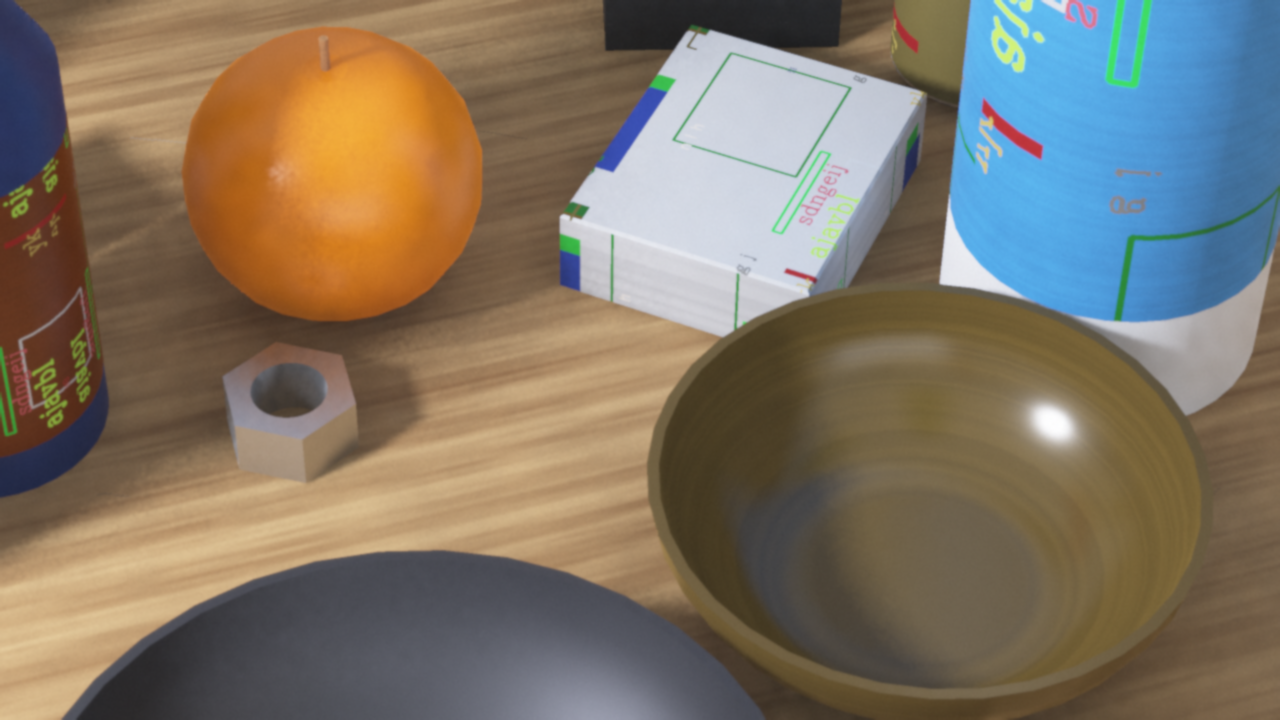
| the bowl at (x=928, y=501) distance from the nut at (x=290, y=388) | 172 mm |
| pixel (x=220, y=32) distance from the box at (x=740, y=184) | 185 mm |
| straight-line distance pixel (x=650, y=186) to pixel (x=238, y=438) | 137 mm |
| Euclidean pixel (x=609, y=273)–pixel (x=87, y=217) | 153 mm |
